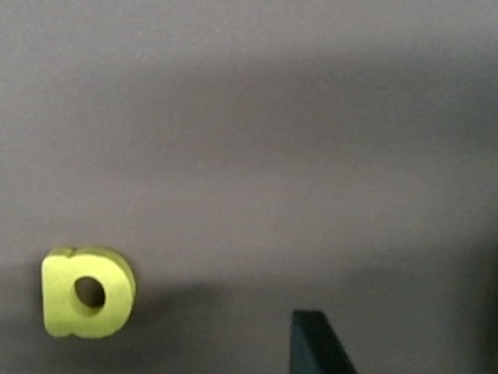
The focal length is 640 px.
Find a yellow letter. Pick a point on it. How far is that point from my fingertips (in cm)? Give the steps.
Where the fingertips would meet: at (112, 326), depth: about 16.4 cm
Yellow letter: at (68, 315), depth: about 18.1 cm
Ahead = object depth - fingertip depth = 18.1 - 16.4 = 1.7 cm
Right of the fingertips: about -1.4 cm
Down from the fingertips: about 0.3 cm
Straight-line distance = sqrt(ahead^2 + right^2 + down^2) = sqrt(1.7^2 + (-1.4)^2 + 0.3^2) = 2.2 cm
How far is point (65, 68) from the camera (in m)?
0.178
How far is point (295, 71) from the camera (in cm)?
17.4
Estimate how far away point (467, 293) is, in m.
0.176
